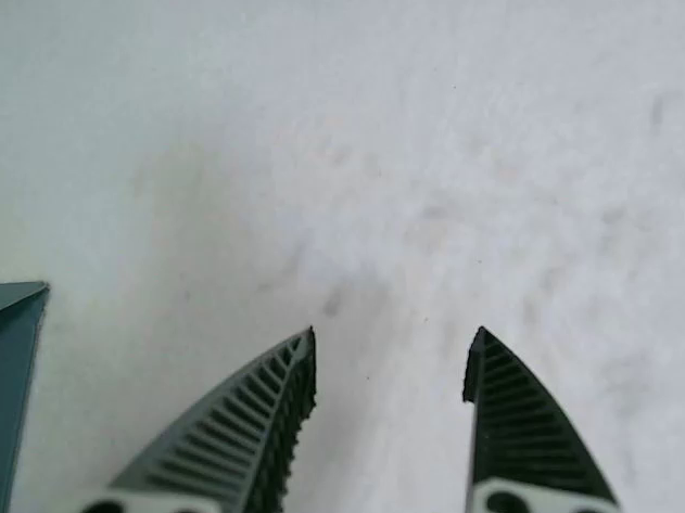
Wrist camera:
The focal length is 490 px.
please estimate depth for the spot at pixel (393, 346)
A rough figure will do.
0.15 metres
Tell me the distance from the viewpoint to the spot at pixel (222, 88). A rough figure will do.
0.18 metres
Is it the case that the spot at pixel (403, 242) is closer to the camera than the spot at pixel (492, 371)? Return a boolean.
false
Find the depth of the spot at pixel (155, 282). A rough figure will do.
0.17 metres
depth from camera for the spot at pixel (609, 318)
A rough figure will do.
0.15 metres
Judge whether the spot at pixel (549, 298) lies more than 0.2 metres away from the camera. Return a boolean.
false
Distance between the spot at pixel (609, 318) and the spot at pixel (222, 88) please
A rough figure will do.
0.15 metres
